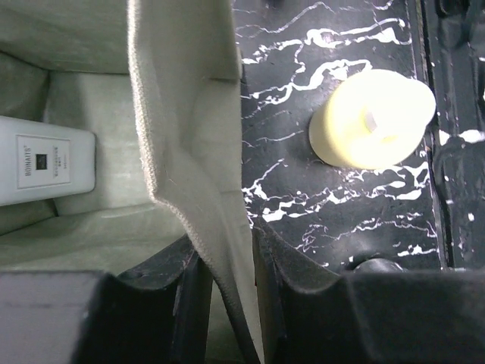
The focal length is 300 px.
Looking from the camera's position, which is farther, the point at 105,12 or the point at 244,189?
the point at 244,189

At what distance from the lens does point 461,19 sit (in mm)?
314

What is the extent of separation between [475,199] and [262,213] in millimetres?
237

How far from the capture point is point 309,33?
1.086ft

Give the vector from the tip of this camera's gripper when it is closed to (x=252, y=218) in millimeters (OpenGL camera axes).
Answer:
(20, -22, -204)

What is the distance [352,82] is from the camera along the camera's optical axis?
220mm

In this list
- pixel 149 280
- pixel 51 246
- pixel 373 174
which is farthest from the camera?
pixel 373 174

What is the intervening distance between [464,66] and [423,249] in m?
0.205

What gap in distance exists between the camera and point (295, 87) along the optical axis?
33.7 cm

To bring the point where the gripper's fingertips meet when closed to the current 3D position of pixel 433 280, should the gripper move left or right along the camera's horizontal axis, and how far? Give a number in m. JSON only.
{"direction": "right", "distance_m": 0.024}

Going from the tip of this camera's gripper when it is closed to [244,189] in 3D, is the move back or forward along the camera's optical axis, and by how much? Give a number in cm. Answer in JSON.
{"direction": "forward", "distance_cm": 20.3}

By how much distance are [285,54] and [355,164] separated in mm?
169

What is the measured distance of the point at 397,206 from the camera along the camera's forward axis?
33.5 centimetres

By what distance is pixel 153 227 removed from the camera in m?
0.318

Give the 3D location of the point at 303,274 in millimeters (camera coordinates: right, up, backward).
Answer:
(17, -23, -76)

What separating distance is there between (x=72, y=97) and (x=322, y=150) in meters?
0.304

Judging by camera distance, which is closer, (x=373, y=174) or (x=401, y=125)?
(x=401, y=125)

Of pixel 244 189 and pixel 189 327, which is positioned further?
pixel 244 189

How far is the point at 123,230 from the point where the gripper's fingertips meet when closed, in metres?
0.204

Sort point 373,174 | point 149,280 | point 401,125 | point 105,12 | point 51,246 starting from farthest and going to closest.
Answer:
point 373,174, point 51,246, point 105,12, point 401,125, point 149,280

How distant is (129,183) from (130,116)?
82 mm

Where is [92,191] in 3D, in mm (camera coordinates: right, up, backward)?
(-181, -9, -369)

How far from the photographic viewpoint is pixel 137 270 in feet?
0.262

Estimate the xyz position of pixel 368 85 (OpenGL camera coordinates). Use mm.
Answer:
(94, 70, -211)

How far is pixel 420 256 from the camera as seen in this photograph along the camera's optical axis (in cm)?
33.6

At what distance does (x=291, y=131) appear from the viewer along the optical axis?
0.342m
